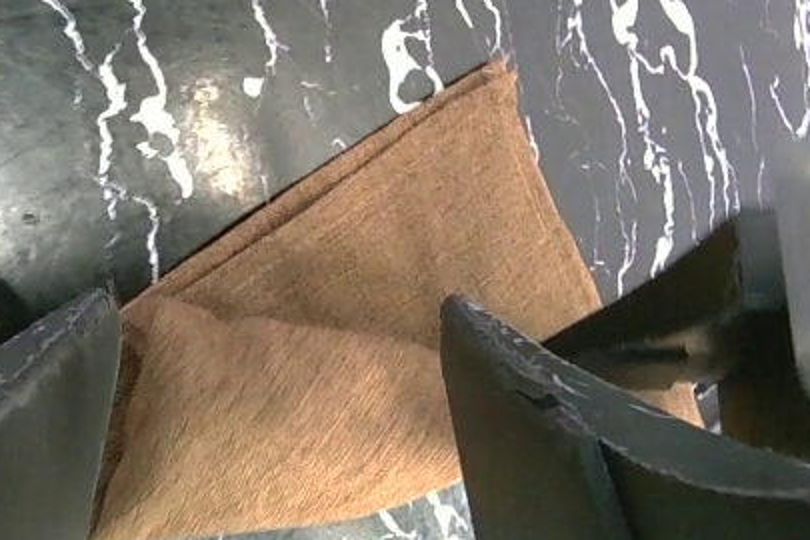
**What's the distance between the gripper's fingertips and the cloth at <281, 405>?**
Around 1.5in.

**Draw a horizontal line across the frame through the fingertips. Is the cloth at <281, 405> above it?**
No.

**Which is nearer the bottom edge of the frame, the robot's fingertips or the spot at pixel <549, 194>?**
The robot's fingertips.

